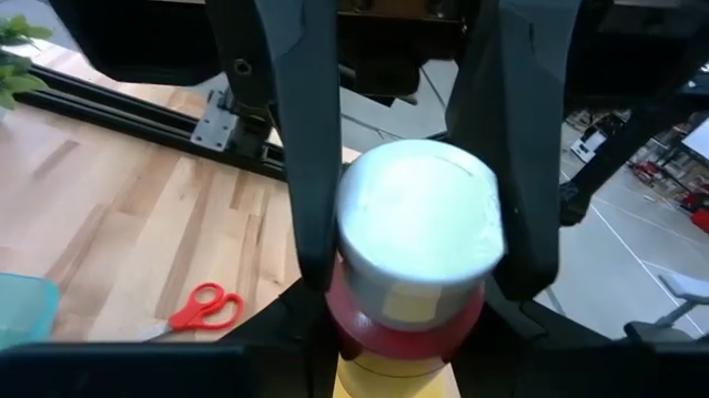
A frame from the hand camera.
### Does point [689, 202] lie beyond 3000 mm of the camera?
Yes.

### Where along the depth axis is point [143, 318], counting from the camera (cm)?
35.5 cm.

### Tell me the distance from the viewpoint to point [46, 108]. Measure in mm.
501 mm.

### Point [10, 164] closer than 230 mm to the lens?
No.

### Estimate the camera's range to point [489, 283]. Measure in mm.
80 mm.

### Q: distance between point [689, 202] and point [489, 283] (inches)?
241.9 in.

